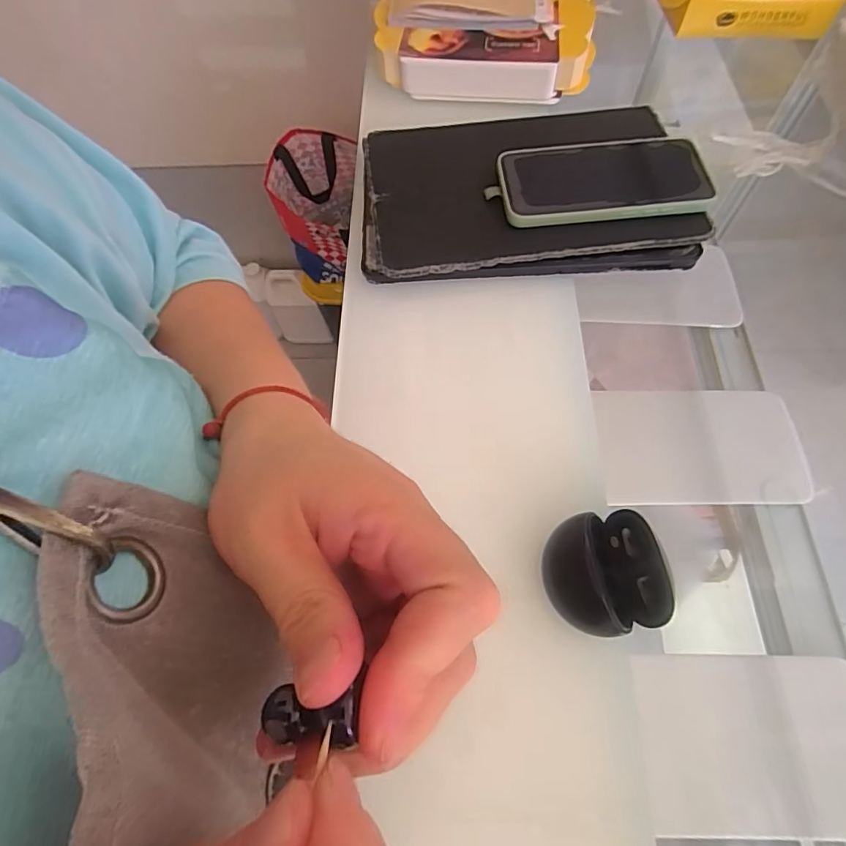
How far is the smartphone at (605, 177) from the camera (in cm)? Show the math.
Edge pixels: (499, 191), (707, 172)
Actual size across the view ~ 15.9 cm
Size in pixels = sqrt((707 - 499)**2 + (191 - 172)**2) = 209 px
Focal length ~ 510 px
Depth = focal length * actual size / size in pixels = 510 * 15.9 / 209 = 38.8 cm
